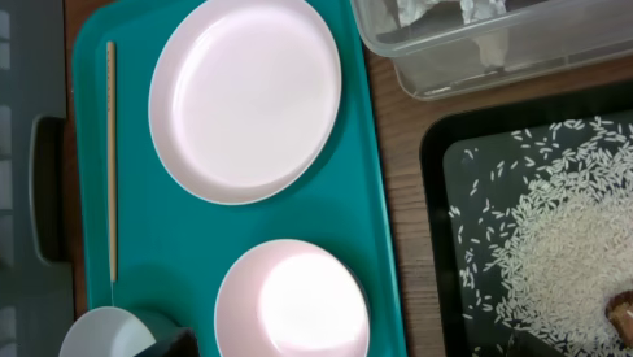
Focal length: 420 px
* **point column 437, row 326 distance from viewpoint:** 29 centimetres
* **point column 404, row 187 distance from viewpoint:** 32 centimetres
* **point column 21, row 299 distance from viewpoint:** 40 centimetres
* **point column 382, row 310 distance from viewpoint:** 31 centimetres
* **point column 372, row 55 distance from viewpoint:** 34 centimetres
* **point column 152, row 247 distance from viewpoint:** 41 centimetres
